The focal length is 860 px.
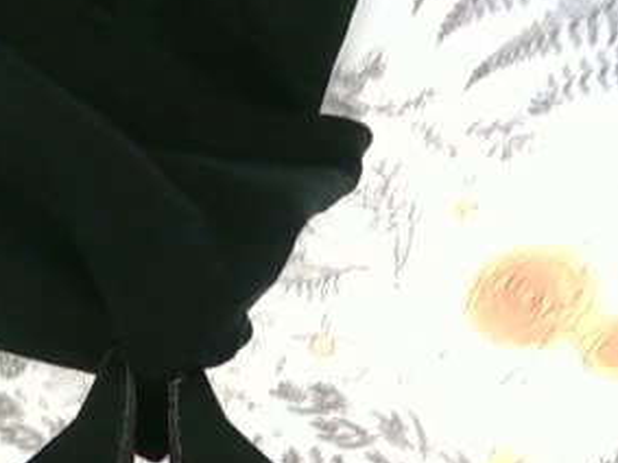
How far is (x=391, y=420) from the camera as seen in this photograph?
1.161 feet

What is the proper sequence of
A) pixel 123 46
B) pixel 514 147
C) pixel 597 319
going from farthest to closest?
pixel 597 319
pixel 514 147
pixel 123 46

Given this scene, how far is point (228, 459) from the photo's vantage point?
0.10m

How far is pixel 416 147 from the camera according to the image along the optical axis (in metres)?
0.30

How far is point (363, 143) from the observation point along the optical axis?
0.957ft

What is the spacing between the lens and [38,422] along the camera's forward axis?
36.6 centimetres

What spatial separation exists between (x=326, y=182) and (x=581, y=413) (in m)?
0.15

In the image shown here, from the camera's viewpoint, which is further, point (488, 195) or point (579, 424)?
point (579, 424)

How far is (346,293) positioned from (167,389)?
20.7 centimetres

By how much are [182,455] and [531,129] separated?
22.5 centimetres

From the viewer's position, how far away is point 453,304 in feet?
1.07

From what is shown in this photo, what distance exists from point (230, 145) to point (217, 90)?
0.84 inches

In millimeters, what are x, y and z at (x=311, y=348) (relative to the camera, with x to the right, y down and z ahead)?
(0, 46, 340)

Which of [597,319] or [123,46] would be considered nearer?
[123,46]

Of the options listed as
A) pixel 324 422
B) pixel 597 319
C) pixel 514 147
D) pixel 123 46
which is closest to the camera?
pixel 123 46

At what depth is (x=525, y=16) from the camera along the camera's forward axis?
10.96 inches

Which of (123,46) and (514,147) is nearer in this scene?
(123,46)

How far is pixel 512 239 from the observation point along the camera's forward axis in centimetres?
31.3

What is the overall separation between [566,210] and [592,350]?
0.06 metres

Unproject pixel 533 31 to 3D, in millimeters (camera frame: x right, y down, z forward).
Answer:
(68, -61, 280)

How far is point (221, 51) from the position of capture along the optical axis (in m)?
0.27

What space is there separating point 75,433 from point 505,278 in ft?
0.79

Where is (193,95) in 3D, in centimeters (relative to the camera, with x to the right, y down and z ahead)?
(-3.7, -4.3, 26.7)
